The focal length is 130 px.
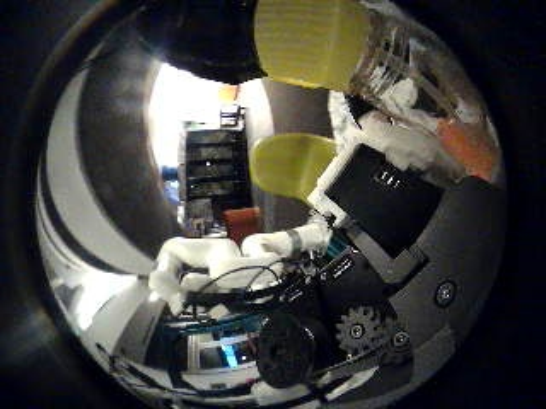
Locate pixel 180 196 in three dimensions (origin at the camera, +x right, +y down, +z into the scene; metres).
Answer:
(-2.355, -0.117, 2.925)

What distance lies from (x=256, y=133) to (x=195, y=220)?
3.097 m

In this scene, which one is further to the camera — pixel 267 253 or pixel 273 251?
pixel 273 251

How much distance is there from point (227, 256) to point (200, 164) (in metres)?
3.707

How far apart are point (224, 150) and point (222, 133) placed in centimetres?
52.1

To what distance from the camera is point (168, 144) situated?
2.792 meters

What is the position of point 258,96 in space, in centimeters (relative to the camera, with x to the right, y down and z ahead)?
(-29.9, -251.1, 254.0)

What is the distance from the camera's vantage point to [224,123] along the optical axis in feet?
11.568

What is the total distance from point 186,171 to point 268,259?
3.807 meters

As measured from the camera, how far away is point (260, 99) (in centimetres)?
248.9

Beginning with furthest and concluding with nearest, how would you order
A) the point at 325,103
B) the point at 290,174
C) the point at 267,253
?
1. the point at 325,103
2. the point at 290,174
3. the point at 267,253

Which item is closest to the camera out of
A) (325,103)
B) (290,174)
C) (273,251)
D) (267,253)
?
(267,253)

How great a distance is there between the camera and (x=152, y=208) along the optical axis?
6.890ft

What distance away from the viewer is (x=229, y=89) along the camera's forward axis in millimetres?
3109

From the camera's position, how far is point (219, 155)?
350.3cm

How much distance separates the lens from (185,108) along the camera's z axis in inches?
107.30

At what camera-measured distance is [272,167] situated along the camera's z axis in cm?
88.4

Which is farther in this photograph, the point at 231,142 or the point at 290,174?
the point at 231,142

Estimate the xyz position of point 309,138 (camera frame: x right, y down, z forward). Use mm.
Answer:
(255, -413, 785)

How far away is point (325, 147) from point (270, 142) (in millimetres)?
362

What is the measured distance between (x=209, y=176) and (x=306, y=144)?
336.2 centimetres

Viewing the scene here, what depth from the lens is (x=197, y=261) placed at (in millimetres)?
316
